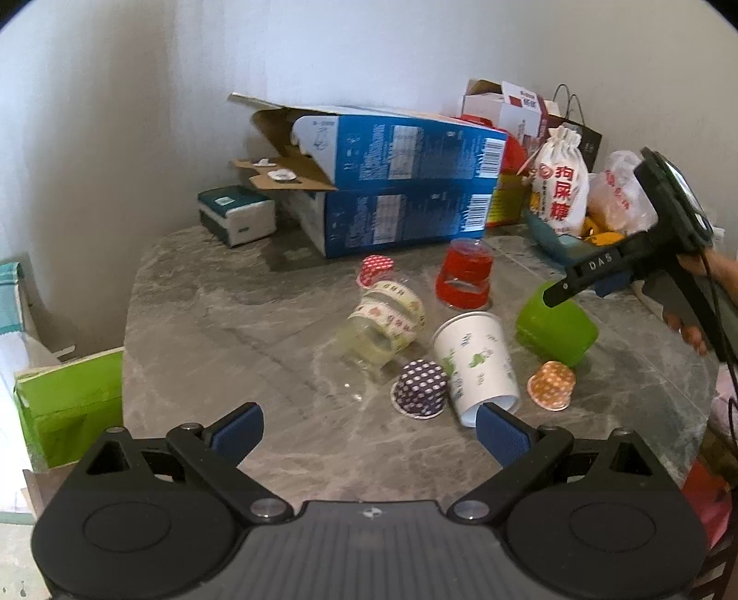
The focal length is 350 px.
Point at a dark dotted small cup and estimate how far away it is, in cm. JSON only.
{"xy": [419, 392], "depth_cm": 27.4}
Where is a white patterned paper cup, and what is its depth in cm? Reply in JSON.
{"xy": [470, 349], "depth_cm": 27.2}
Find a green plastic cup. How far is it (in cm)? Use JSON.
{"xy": [562, 332], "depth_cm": 32.4}
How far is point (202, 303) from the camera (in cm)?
38.9
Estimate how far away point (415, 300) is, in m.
0.315
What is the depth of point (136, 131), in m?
0.417
